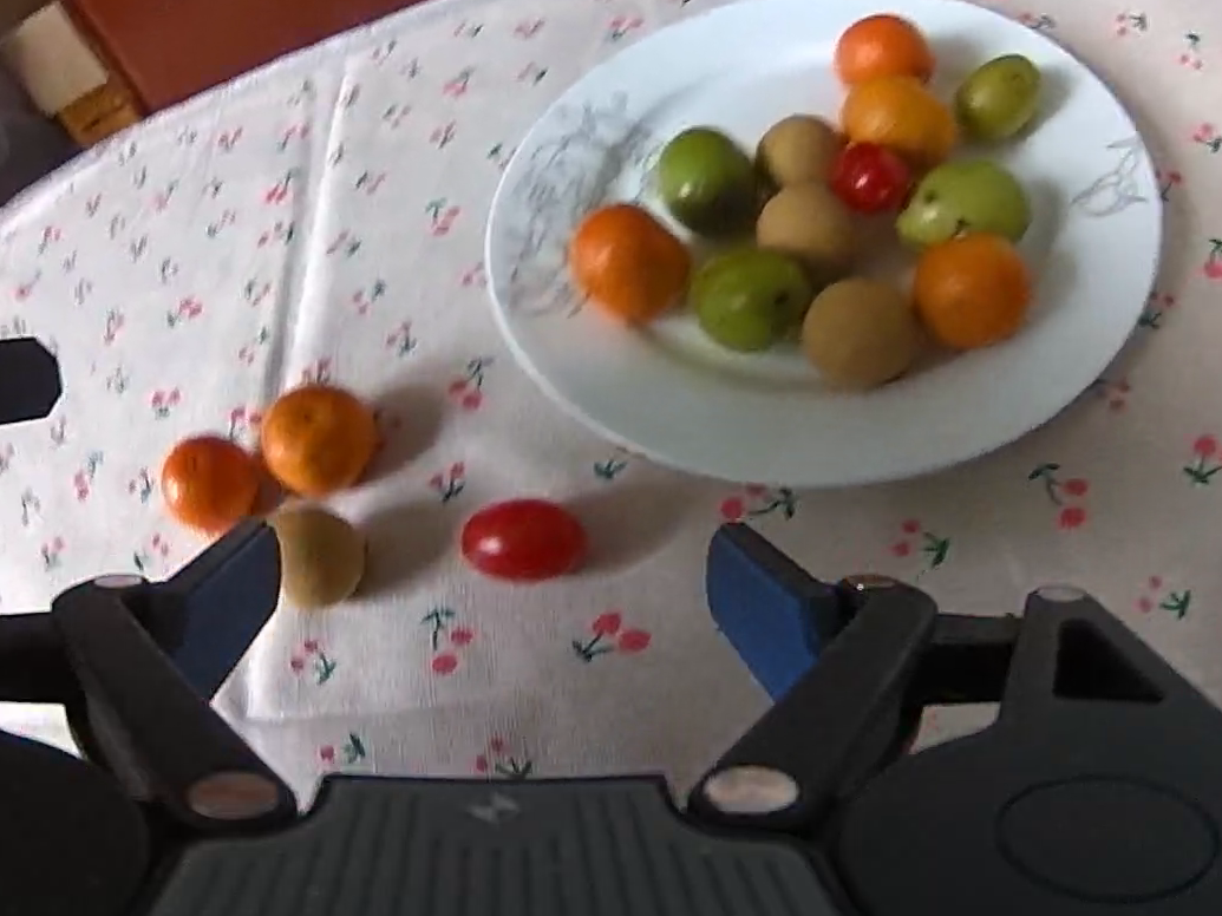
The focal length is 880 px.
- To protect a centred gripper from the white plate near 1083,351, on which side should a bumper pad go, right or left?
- right
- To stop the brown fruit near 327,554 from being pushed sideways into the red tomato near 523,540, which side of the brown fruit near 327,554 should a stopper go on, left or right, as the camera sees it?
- right
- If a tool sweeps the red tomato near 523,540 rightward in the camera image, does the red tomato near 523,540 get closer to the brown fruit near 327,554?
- no
